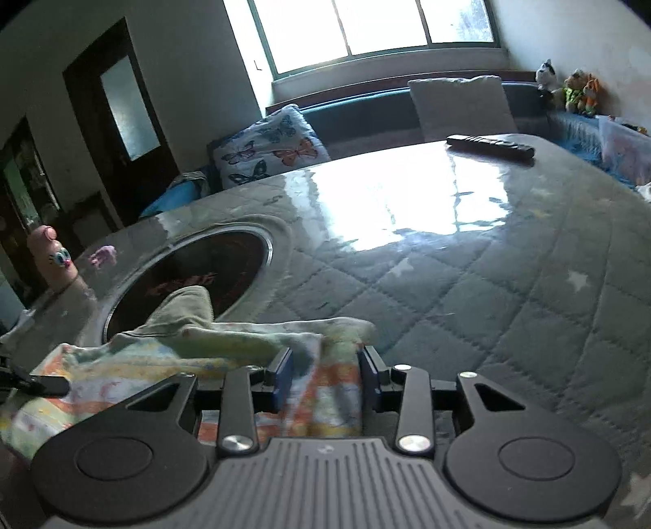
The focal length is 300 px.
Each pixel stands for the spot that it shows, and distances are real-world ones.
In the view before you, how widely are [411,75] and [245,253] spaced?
2.217 meters

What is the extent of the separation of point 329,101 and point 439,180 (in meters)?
1.970

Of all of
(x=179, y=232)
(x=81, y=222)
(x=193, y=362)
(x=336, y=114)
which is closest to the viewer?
(x=193, y=362)

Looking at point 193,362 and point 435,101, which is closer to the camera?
point 193,362

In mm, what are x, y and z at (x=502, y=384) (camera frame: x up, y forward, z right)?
(-55, 133, 93)

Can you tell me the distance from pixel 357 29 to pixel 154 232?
252.0 centimetres

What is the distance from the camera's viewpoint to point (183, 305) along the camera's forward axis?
24.9cm

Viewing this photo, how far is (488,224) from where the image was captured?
0.828 ft

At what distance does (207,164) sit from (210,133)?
238 millimetres

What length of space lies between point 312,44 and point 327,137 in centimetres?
121.1

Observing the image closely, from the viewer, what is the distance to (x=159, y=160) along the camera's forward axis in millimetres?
2164

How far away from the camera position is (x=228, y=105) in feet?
5.699

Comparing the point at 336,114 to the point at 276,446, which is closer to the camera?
the point at 276,446

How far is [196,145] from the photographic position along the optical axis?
6.244ft

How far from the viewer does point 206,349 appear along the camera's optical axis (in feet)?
0.673

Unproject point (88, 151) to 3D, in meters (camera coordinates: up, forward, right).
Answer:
(1.177, 1.906, -2.160)

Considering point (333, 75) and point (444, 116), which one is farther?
point (333, 75)

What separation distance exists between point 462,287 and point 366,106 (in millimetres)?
1735

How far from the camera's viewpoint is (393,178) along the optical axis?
0.406m

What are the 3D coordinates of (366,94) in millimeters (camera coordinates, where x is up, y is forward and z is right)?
(1247, 1722, 270)

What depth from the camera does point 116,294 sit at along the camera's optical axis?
36.2 cm

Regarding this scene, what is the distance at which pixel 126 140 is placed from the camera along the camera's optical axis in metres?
2.150

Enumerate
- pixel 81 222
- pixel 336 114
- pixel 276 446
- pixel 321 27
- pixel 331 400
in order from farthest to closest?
1. pixel 81 222
2. pixel 321 27
3. pixel 336 114
4. pixel 331 400
5. pixel 276 446
